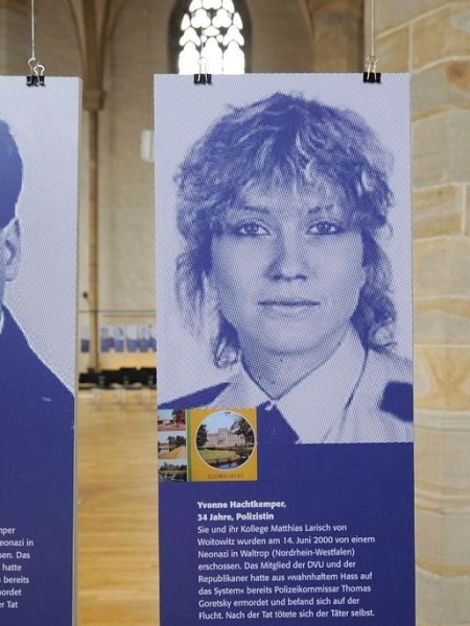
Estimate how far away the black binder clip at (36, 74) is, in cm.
277.0
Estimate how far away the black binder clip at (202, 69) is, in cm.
281.4
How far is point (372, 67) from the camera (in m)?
2.836
